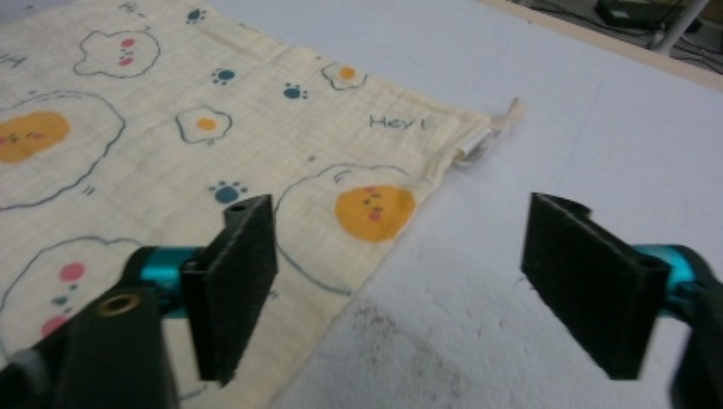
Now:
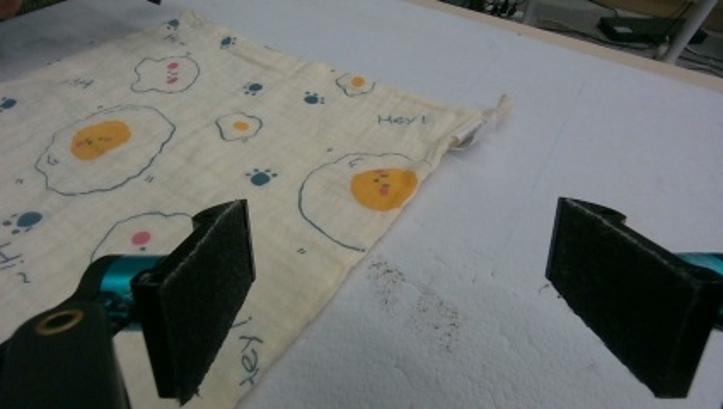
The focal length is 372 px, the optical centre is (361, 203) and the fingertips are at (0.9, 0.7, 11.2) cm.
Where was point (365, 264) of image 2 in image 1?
[351, 312]
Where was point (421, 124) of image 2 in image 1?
[420, 130]
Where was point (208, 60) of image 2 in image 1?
[172, 38]
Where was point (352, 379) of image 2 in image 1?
out of view
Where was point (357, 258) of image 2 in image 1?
[341, 304]
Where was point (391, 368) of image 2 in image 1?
out of view
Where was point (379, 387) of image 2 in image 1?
out of view
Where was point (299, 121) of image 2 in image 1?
[276, 121]
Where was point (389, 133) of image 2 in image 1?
[383, 140]
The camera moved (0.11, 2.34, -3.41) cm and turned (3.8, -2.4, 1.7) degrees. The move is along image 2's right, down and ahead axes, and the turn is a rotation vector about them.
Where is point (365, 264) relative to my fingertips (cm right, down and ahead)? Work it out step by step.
Match in image 1: (351, 312)
Lens distortion: small
Corrected for the turn = (351, 312) rotated by (-3.8, 2.4, -1.7) degrees = (370, 339)
Disparity in y = 339 - 264 = 75 px
Pixels from centre = 339 - 203 = 136 px
Depth = (focal length * move down - pixels from centre * move ahead) / disparity = (372 * 2.34 - 136 * (-3.41)) / 75 = (870.48 - (-463.76)) / 75 = 1334.24 / 75 = 17.8 cm
Right of the camera = (x - centre x) * depth / focal length = (365 - 361) * 17.8 / 372 = 0.2 cm
Down from the camera = (y - centre y) * depth / focal length = (264 - 203) * 17.8 / 372 = 2.9 cm
Offset = (right, down, depth) - fingertips = (0.2, 2.9, 17.8) - (0.9, 0.7, 11.2) = (-0.7, 2.2, 6.6) cm
Between the fingers? no
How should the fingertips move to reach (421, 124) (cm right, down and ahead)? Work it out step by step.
Match in image 1: (420, 130)
Lens distortion: small
Corrected for the turn = (420, 130) rotated by (-3.8, 2.4, -1.7) degrees = (434, 153)
Disparity in y = 153 - 124 = 29 px
Pixels from centre = 153 - 203 = -50 px
Depth = (focal length * move down - pixels from centre * move ahead) / disparity = (372 * 2.34 - (-50) * (-3.41)) / 29 = (870.48 - 170.5) / 29 = 699.98 / 29 = 24.1 cm
Right of the camera = (x - centre x) * depth / focal length = (421 - 361) * 24.1 / 372 = 3.9 cm
Down from the camera = (y - centre y) * depth / focal length = (124 - 203) * 24.1 / 372 = -5.1 cm
Offset = (right, down, depth) - fingertips = (3.9, -5.1, 24.1) - (0.9, 0.7, 11.2) = (3.0, -5.8, 12.9) cm
Between the fingers? no
